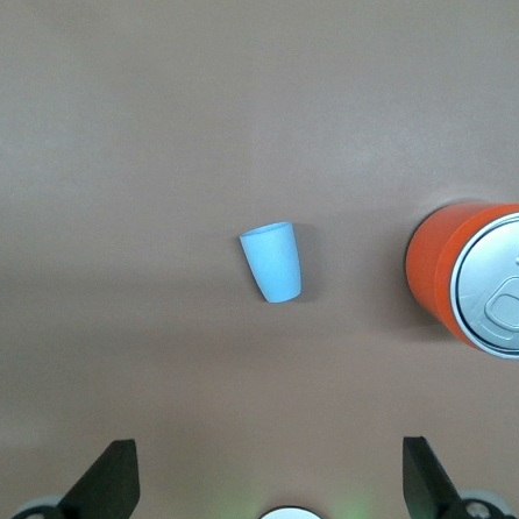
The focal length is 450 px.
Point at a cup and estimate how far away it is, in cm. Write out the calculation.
Location: (270, 249)
Opposite edges: (251, 271), (297, 256)
Span in the image = √((297 − 251)² + (271 − 256)²) = 48 px
Physical span ≈ 6.9 cm
Depth = focal length × physical span ÷ span in the image = 450 × 6.9 ÷ 48 = 64.7 cm
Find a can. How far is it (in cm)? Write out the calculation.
Location: (509, 274)
Opposite edges: (502, 356), (506, 203)
Span in the image = √((506 − 502)² + (356 − 203)²) = 153 px
Physical span ≈ 17.0 cm
Depth = focal length × physical span ÷ span in the image = 450 × 17.0 ÷ 153 = 50.0 cm
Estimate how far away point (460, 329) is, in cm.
50.4
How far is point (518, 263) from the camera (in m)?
0.483
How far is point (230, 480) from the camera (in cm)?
77.2
